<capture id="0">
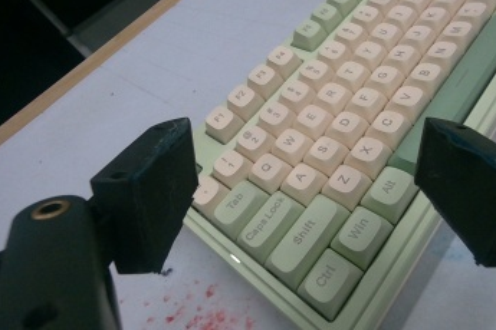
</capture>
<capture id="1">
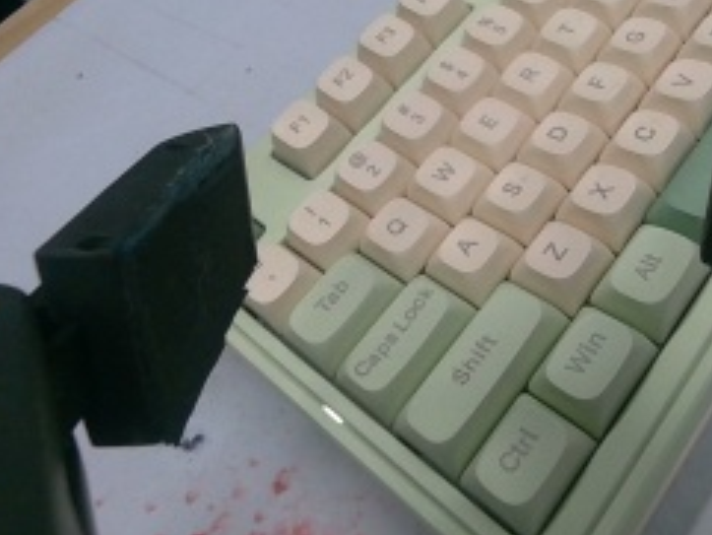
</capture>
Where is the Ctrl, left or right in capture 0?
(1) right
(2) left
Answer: 1
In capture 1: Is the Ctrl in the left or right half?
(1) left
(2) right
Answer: 2
